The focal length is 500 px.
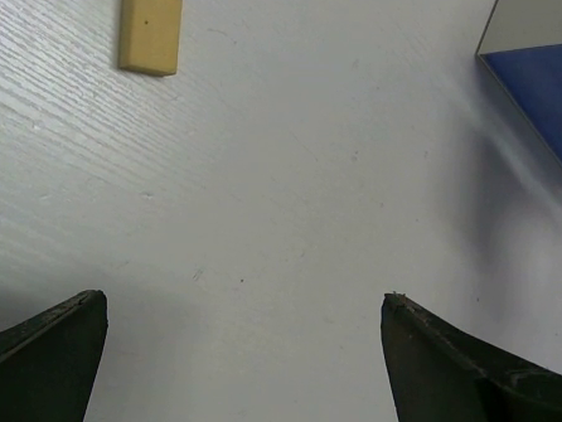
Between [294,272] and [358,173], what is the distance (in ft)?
0.245

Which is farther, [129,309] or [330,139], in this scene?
[330,139]

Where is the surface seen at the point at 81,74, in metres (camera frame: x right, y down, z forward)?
(-0.081, -0.055, 0.201)

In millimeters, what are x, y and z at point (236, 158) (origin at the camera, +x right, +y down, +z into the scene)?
(-23, -26, 252)

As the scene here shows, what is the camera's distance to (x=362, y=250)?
32.2 cm

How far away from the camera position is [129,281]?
22.4 centimetres

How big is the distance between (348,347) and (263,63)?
18.8 cm

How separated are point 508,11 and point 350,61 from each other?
149 mm

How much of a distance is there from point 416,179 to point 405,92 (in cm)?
5.9

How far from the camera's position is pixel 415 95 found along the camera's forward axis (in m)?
0.334

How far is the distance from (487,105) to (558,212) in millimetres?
180

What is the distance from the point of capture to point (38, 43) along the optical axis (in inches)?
7.45

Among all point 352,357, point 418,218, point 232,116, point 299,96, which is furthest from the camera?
point 418,218

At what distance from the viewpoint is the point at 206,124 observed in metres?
0.239

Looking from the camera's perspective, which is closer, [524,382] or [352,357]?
[524,382]

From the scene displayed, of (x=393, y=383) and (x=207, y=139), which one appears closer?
(x=393, y=383)

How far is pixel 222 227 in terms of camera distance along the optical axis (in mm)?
253

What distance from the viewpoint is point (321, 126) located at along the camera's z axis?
0.286m

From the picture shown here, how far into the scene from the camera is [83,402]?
0.126 meters

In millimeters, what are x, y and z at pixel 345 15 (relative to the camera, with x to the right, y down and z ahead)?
(36, -109, 287)

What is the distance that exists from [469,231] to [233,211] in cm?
22.6

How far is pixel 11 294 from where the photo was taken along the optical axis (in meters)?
0.193

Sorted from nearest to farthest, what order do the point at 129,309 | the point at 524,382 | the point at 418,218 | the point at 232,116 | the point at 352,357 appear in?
the point at 524,382
the point at 129,309
the point at 232,116
the point at 352,357
the point at 418,218
